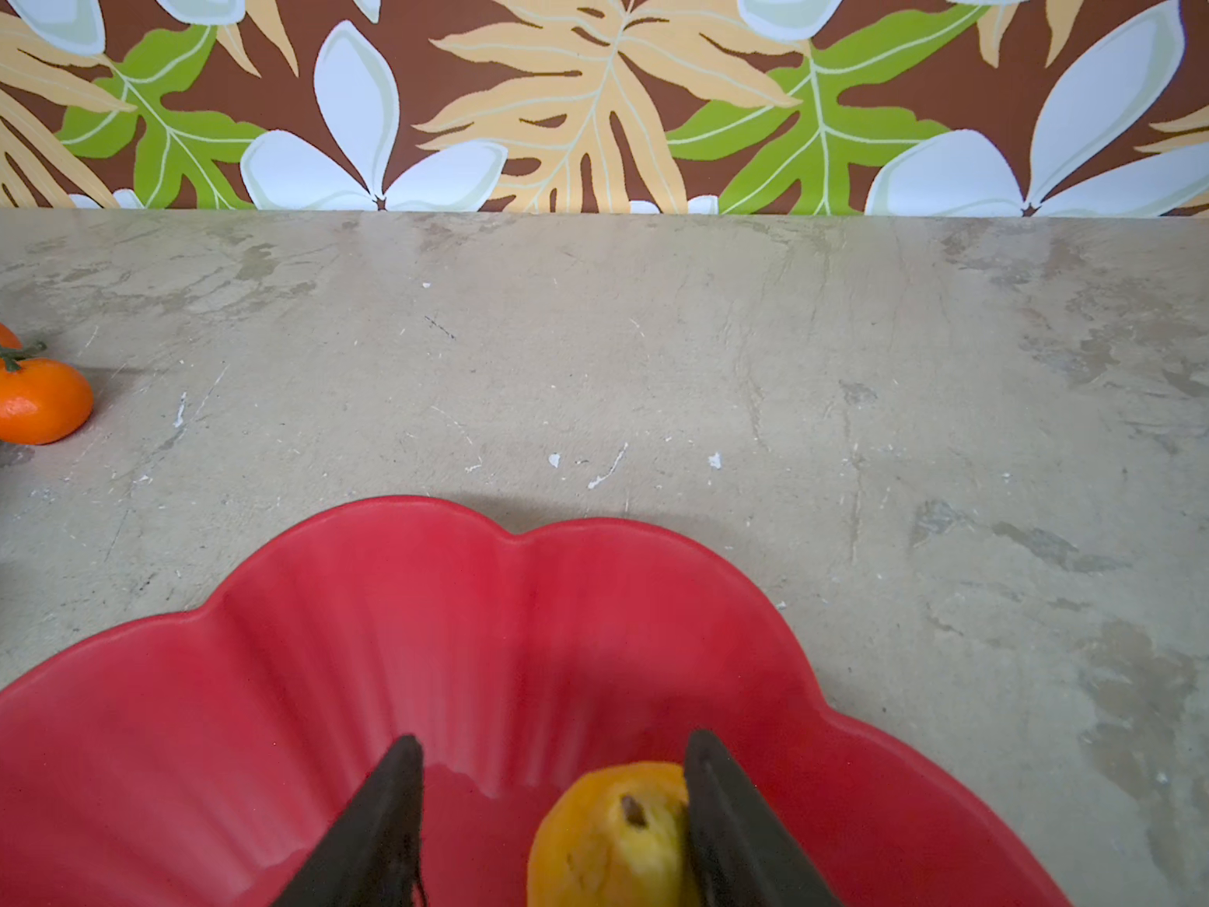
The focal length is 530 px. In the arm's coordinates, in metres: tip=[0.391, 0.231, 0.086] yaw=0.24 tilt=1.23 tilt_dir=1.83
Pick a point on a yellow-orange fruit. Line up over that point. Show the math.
Yellow-orange fruit: at (612, 849)
Where the gripper would land: (559, 847)
Gap right in the image: about 0.010 m
Gap up in the image: about -0.014 m
Image right, in the arm's axes = (cos(yaw), sin(yaw)) = (cos(0.24), sin(0.24)) = (0.971, 0.238)
Image up, in the arm's axes = (-sin(yaw), cos(yaw)) = (-0.238, 0.971)
Move = gap right * image right + gap up * image up = 0.010 * (0.971, 0.238) + (-0.014) * (-0.238, 0.971) = (0.013, -0.011) m
Target = tip + move = (0.391, 0.231) + (0.013, -0.011) = (0.404, 0.220) m
Distance to move = sqrt(0.013^2 + (-0.011)^2) = 0.017 m
Lined up to begin with (within 0.02 m)? 0.017 < 0.02, so yes
